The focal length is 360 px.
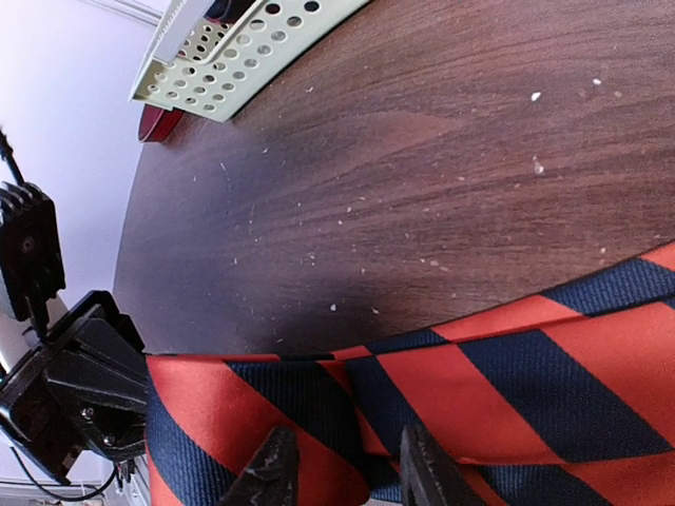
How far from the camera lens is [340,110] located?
167 mm

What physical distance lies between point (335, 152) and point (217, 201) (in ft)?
0.406

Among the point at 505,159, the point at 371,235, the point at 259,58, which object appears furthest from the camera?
the point at 259,58

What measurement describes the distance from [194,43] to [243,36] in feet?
0.383

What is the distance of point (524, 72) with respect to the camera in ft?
0.328

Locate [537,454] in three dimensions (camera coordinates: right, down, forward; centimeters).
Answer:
(4.8, 5.1, 7.0)

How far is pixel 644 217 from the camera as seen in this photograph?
69 millimetres

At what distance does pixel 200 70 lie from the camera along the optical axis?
20.2 centimetres

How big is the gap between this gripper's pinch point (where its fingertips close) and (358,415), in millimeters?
20

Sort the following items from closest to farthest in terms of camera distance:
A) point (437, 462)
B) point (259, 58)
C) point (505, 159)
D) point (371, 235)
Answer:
point (437, 462), point (505, 159), point (371, 235), point (259, 58)

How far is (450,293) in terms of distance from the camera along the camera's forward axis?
4.27 inches

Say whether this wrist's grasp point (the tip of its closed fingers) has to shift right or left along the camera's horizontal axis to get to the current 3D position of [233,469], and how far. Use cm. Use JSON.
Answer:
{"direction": "left", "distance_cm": 2.9}

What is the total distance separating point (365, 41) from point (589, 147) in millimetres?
127

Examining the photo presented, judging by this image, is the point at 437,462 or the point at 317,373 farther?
the point at 317,373

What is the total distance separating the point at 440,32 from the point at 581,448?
0.156 metres

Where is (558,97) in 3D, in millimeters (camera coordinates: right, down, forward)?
(67, -48, 91)

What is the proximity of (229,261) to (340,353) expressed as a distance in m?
0.115

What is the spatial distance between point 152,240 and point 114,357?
272 millimetres

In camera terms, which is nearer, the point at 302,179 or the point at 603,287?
the point at 603,287

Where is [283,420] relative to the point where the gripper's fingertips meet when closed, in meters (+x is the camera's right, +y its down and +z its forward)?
(-0.018, -0.009, -0.004)

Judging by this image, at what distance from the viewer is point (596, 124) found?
81 mm

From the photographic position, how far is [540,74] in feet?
0.314

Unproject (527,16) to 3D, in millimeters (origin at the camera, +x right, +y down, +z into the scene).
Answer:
(68, -86, 100)

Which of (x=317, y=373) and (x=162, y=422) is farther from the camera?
(x=317, y=373)

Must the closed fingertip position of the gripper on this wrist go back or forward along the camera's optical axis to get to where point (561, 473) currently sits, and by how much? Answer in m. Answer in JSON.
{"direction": "back", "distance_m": 0.027}

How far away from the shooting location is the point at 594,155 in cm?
8.1

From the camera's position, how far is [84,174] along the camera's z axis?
0.529 meters
